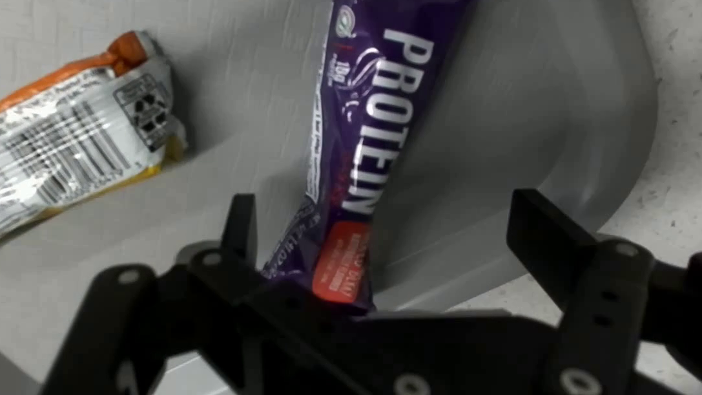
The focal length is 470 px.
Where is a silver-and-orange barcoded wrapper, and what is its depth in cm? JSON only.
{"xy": [39, 152], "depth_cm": 14.8}
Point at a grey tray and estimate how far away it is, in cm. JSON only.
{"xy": [245, 39], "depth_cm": 15.9}
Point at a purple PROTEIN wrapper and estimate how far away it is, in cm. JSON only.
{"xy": [383, 114], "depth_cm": 14.3}
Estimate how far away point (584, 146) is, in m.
0.171
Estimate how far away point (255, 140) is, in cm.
17.5
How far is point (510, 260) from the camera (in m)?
0.181
